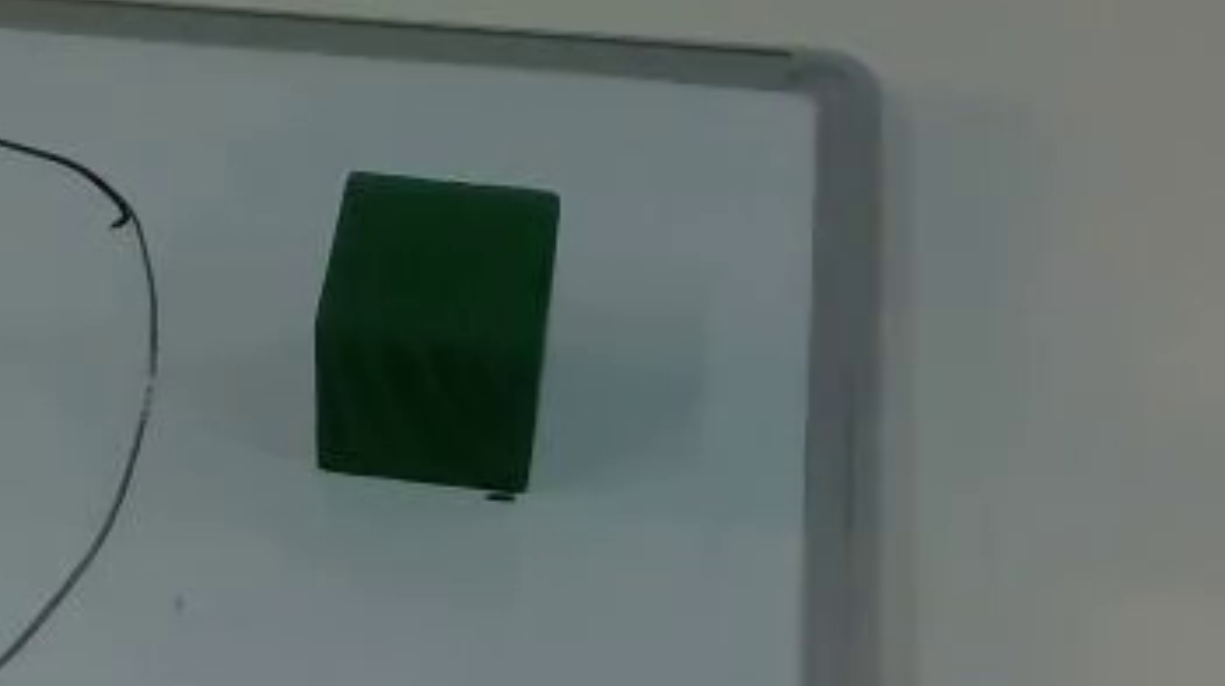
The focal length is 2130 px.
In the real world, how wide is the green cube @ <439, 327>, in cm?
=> 4.9 cm
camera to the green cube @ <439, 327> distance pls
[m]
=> 0.451 m
